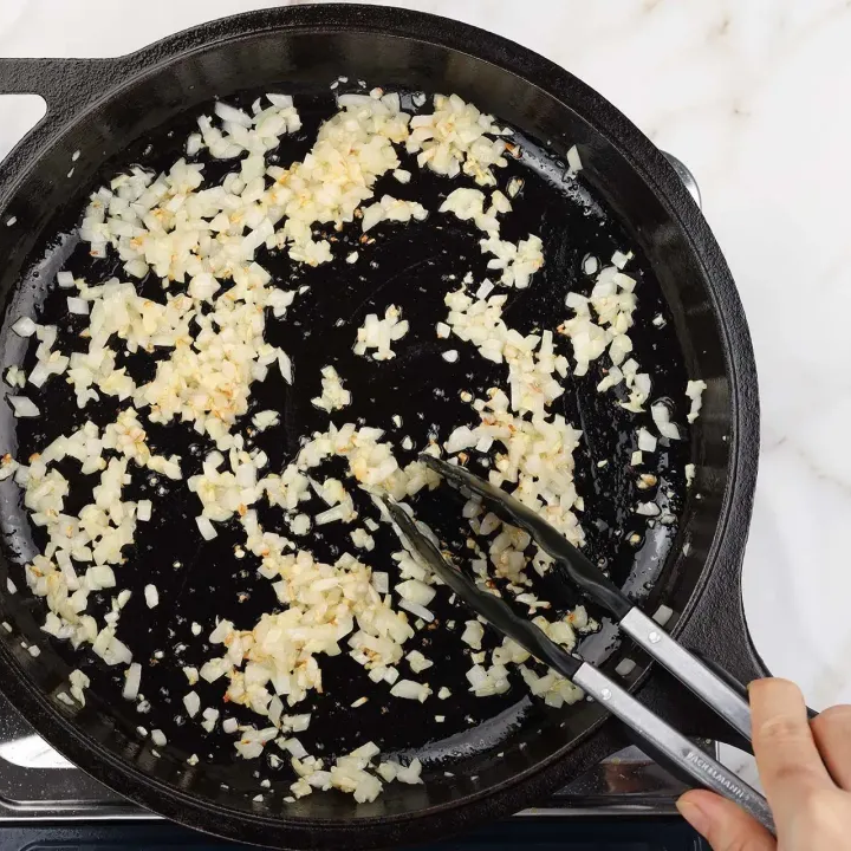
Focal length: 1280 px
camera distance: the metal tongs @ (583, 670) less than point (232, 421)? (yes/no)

Yes

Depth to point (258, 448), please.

519 millimeters

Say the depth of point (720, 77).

551 millimeters

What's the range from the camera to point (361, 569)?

515 millimeters

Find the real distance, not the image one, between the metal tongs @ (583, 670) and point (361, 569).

110 millimeters

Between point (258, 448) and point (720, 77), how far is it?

256 millimeters

